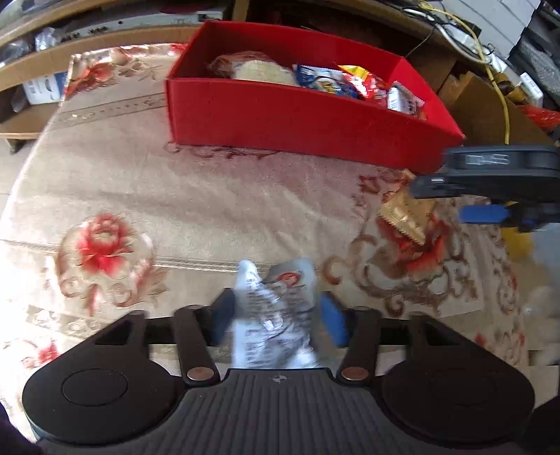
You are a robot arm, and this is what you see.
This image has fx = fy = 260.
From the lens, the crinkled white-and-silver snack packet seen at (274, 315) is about 0.140 meters away.
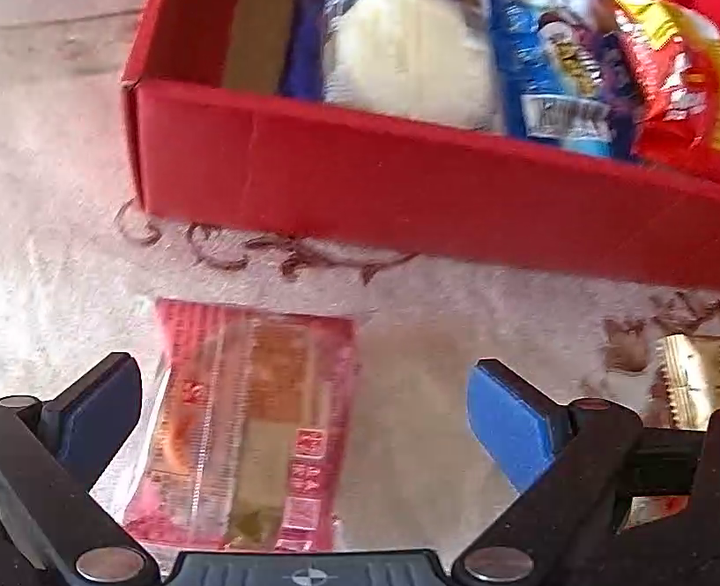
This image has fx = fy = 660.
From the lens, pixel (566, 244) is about 0.221 meters away.
